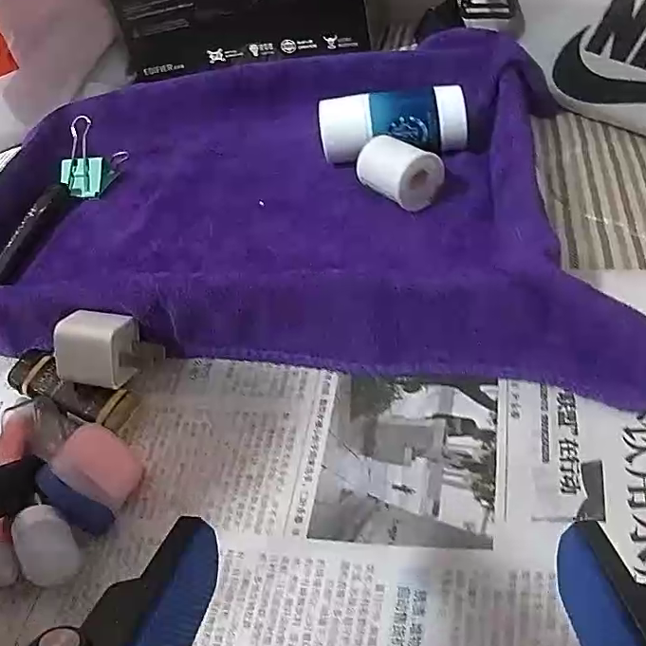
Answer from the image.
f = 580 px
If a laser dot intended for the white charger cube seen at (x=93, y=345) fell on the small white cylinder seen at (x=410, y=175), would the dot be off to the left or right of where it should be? Right
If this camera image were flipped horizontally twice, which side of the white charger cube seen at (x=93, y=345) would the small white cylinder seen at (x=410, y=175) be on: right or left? Right
